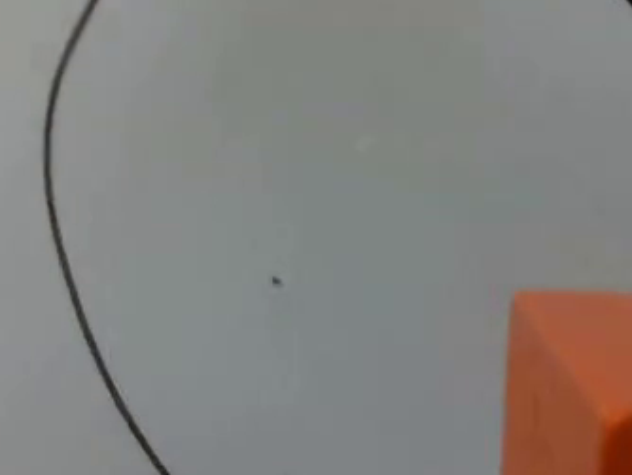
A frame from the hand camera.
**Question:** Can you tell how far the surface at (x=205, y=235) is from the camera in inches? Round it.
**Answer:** It's about 9 in away.

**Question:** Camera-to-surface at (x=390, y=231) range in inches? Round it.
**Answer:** Depth: 9 in.

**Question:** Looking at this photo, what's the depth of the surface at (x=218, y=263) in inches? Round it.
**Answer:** Maybe 9 in.

